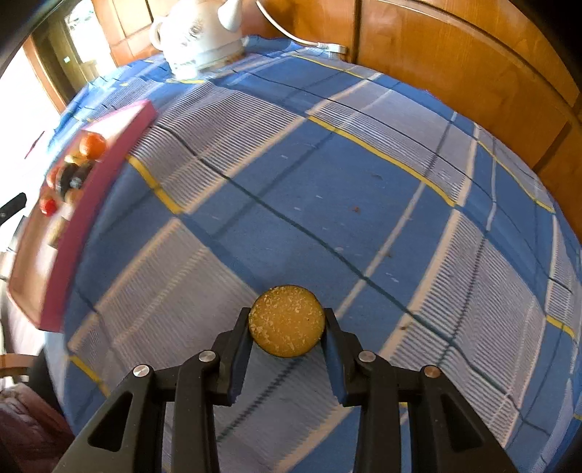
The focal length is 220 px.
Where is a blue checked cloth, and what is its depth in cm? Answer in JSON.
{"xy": [295, 165], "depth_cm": 17.4}
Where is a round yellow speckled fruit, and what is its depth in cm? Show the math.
Position in the image: (286, 317)
Edges: (258, 344), (316, 298)
Apparent size = sqrt((316 - 258)**2 + (344 - 298)**2) = 74 px
Real size ~ 3.6 cm
Distance from the camera = focal length * real size / apparent size = 220 * 3.6 / 74 = 10.7 cm
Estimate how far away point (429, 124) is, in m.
0.194
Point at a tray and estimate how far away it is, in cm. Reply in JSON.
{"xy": [120, 128], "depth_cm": 18.1}
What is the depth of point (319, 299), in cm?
13.3
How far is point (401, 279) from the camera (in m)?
0.134
